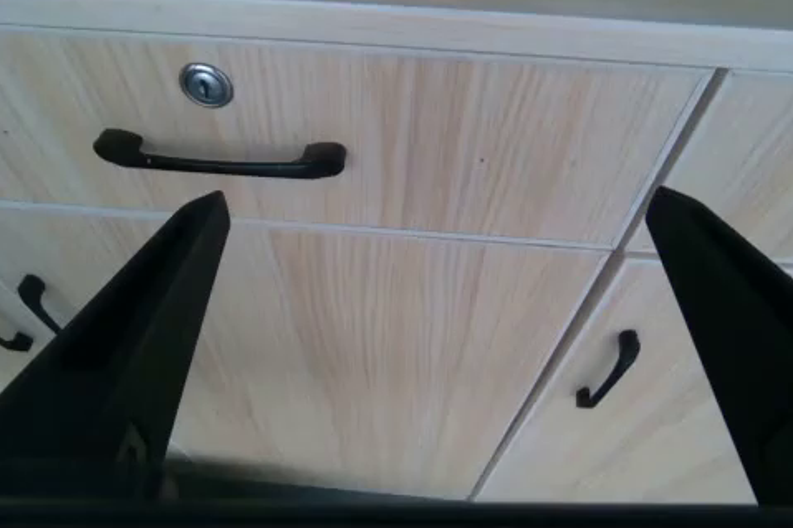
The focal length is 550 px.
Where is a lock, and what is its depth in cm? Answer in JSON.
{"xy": [206, 85], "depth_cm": 27.5}
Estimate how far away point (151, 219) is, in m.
0.369
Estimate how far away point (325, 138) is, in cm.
30.6
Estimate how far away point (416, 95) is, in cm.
27.6
